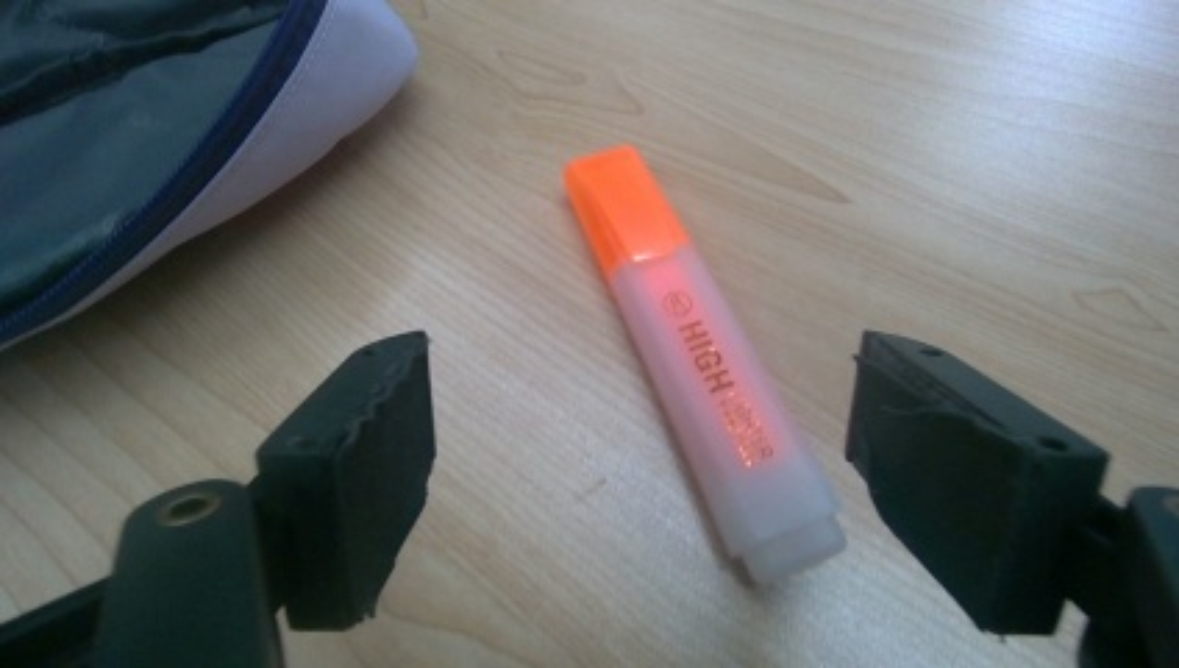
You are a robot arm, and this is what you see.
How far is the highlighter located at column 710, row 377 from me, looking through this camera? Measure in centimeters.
14 cm

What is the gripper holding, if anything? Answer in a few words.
Nothing, its jaws are open

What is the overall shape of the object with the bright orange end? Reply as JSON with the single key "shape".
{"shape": "long flattened bar"}

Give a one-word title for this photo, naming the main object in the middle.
Highlighter

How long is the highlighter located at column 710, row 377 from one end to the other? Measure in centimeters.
12 cm

